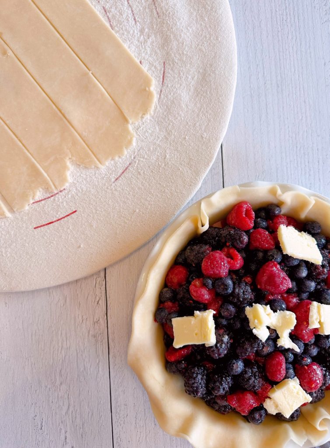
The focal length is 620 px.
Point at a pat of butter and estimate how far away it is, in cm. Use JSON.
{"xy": [272, 321], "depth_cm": 51.3}
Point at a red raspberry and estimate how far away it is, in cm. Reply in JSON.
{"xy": [303, 321], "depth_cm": 52.3}
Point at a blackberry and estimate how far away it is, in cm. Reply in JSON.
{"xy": [196, 380], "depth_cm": 51.9}
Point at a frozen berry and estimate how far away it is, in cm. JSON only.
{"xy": [272, 278], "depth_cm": 51.9}
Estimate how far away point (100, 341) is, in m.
0.61
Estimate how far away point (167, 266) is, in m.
0.55
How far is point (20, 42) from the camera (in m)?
0.58
